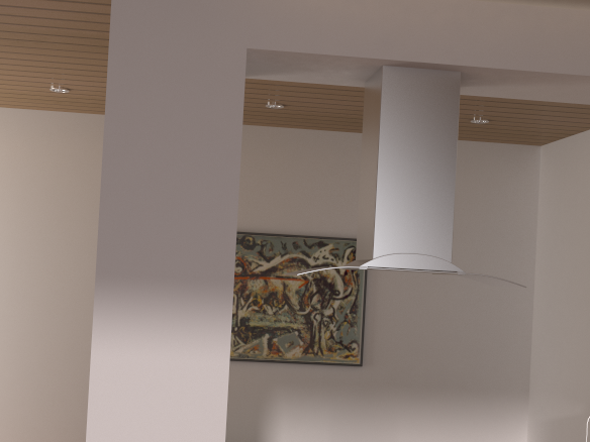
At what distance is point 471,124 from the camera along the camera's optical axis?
5.22 m

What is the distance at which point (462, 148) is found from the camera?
5795 mm

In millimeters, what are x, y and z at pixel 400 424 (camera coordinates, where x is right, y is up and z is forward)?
(667, -1287, 5641)

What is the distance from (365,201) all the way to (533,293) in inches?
127

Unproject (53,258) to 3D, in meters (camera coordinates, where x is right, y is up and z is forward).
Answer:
(-1.47, -0.23, 5.40)

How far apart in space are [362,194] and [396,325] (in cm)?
285

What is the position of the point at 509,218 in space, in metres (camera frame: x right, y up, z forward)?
(1.38, 0.01, 5.81)

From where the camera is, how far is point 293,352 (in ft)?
18.2

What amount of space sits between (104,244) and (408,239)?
920 mm

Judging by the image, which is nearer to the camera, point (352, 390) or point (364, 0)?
point (364, 0)

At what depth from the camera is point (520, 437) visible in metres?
5.74

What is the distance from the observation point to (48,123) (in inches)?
214

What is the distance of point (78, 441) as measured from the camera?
5356 mm

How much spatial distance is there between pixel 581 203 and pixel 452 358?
4.16 ft

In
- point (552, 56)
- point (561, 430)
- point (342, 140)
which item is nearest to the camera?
point (552, 56)

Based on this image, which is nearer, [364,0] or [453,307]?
[364,0]

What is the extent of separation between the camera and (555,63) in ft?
9.13

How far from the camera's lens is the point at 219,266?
8.55ft

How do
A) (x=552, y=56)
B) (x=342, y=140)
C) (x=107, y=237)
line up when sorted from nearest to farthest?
(x=107, y=237)
(x=552, y=56)
(x=342, y=140)

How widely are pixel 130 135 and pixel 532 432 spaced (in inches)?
157

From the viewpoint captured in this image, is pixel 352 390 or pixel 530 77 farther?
pixel 352 390

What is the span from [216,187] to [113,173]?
11.8 inches

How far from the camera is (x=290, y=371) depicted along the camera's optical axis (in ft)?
18.2
